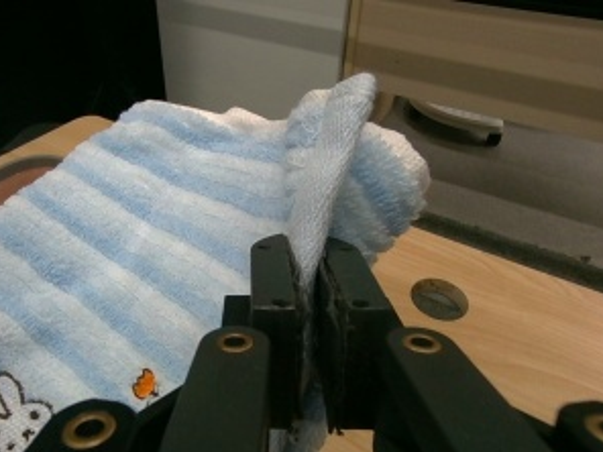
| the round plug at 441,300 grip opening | 1.9 inches. |
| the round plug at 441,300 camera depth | 15.3 inches. |
